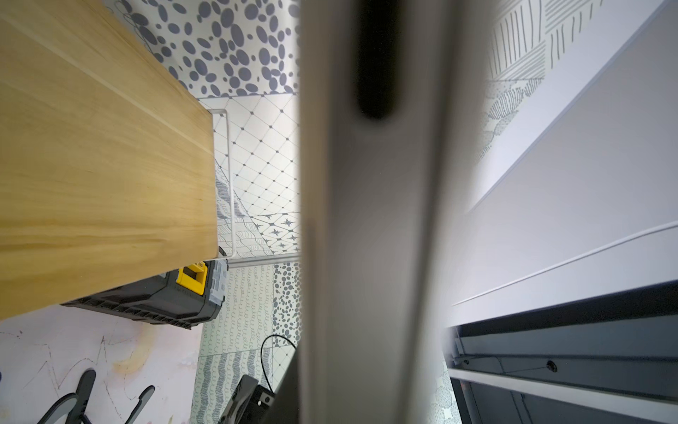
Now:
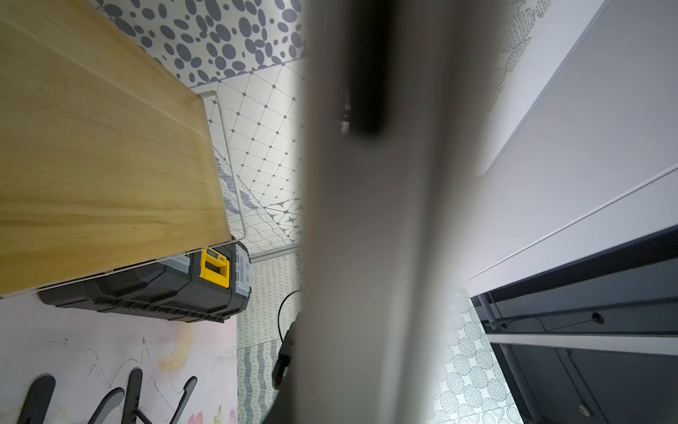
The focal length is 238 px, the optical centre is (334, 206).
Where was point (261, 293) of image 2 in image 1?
[233, 300]
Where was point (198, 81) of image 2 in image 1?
[209, 93]
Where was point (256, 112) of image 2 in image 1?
[260, 131]
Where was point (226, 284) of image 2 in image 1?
[200, 291]
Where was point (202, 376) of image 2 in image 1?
[158, 383]
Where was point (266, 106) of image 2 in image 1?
[271, 127]
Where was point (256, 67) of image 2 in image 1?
[268, 92]
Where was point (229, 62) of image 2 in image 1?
[243, 83]
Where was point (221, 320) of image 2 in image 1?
[189, 326]
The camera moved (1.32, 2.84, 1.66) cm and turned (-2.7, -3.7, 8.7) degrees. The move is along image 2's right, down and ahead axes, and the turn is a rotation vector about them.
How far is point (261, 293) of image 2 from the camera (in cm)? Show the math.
Match in image 1: (233, 300)
Lens distortion: small
Without the rotation = (233, 300) rotated by (2.7, 3.7, -8.7) degrees = (266, 298)
Disparity in x = 266 − 261 = 5 px, too small to triangulate
Depth ≈ 106.8 cm
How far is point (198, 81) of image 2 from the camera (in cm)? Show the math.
Match in image 1: (209, 93)
Lens distortion: small, but non-square pixels can throw off triangulation
Depth ≈ 39.6 cm
